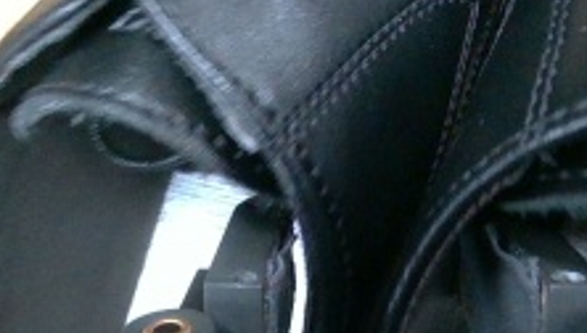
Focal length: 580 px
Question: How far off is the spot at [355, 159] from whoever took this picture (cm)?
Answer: 9.2 cm

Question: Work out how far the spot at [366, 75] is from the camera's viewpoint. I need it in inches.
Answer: 3.8 in

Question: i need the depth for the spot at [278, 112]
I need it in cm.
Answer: 8.3 cm

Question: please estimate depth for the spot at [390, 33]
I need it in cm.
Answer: 10.4 cm

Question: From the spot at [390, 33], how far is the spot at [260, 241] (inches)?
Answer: 1.8 in

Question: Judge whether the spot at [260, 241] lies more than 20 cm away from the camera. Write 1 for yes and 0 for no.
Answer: 0

